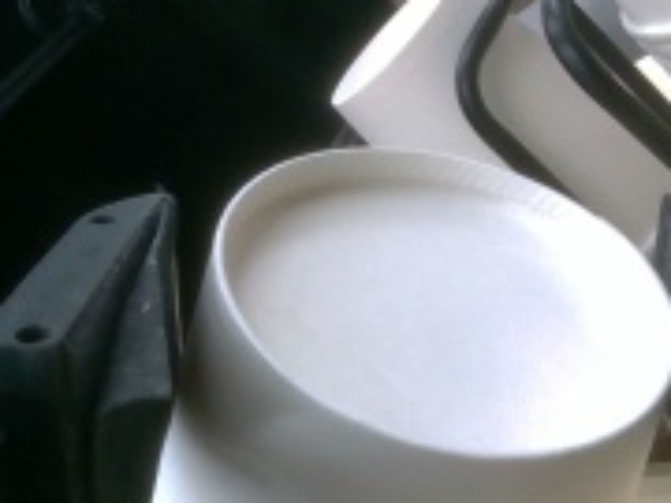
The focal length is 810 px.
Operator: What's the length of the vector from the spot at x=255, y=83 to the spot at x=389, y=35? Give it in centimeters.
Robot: 141.1 centimeters
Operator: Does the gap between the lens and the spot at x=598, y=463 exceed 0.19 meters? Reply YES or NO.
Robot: NO
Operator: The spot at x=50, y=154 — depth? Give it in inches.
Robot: 62.4 inches
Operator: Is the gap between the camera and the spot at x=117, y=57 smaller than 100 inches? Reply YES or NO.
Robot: YES
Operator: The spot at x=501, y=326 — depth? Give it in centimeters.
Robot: 8.8 centimeters
